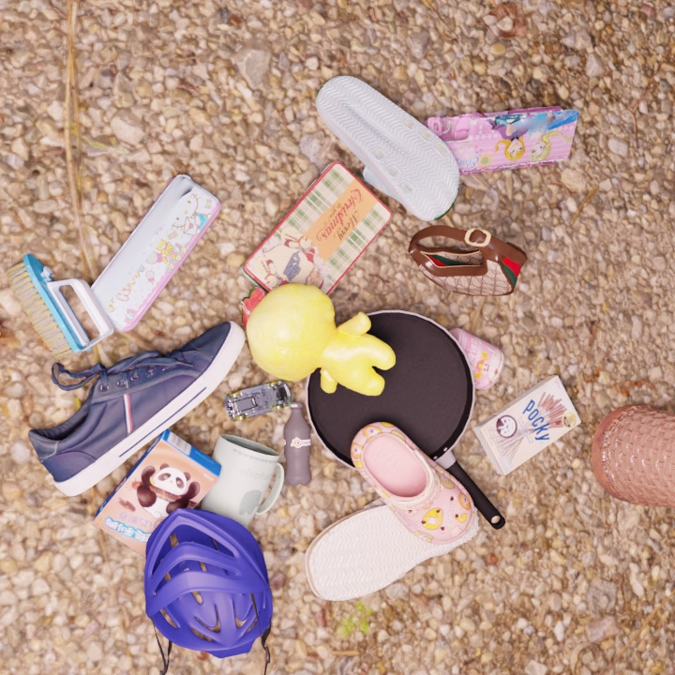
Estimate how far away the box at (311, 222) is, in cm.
115.8
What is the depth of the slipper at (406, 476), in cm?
111.6
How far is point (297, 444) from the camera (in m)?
1.12
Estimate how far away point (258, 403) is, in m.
1.12
